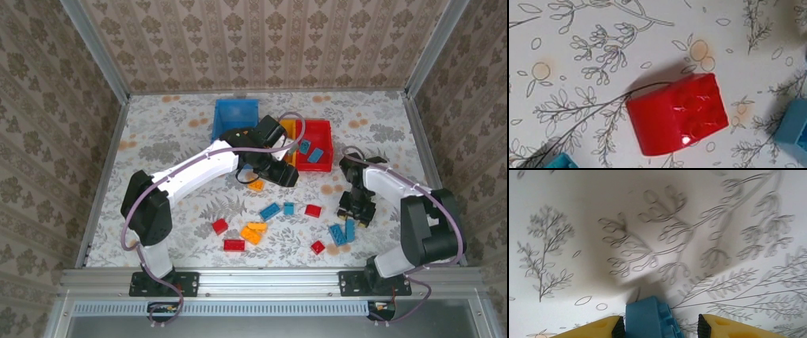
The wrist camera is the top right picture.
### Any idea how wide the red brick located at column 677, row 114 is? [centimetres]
3.4 centimetres

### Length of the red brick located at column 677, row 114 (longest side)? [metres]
0.050 metres

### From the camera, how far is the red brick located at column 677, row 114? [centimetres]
24.3 centimetres

